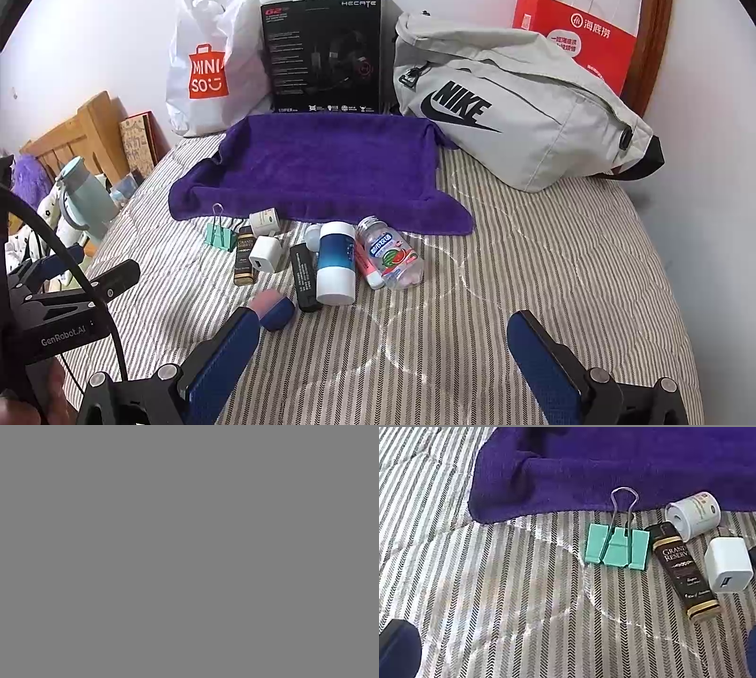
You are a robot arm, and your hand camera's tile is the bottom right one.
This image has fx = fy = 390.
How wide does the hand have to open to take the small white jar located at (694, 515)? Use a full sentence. The small white jar located at (694, 515) has a width of 3.6 centimetres.
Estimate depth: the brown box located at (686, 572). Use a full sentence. The brown box located at (686, 572) appears at a camera distance of 25.0 centimetres.
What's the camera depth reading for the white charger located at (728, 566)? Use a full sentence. The white charger located at (728, 566) lies at roughly 23.5 centimetres from the camera.
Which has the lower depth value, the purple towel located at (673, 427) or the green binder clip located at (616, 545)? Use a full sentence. For the purple towel located at (673, 427) versus the green binder clip located at (616, 545), closer to the camera is the green binder clip.
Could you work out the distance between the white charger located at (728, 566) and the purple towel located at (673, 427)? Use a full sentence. The distance from the white charger located at (728, 566) to the purple towel located at (673, 427) is 17.7 centimetres.
